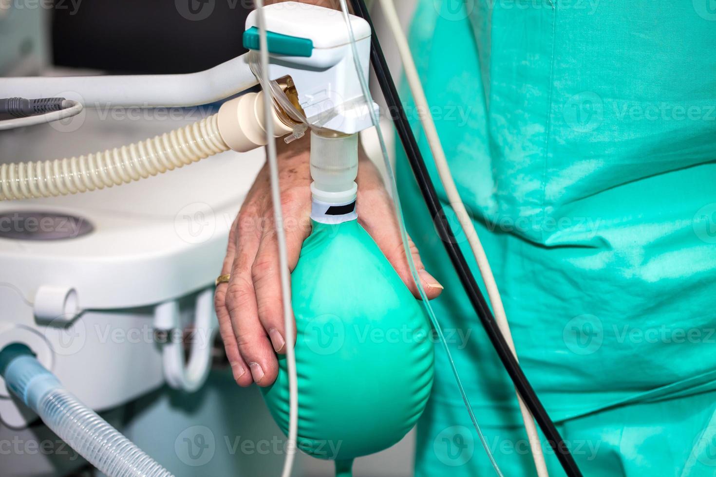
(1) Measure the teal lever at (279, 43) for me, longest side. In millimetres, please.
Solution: ~38 mm
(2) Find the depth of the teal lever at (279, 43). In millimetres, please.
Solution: ~505 mm
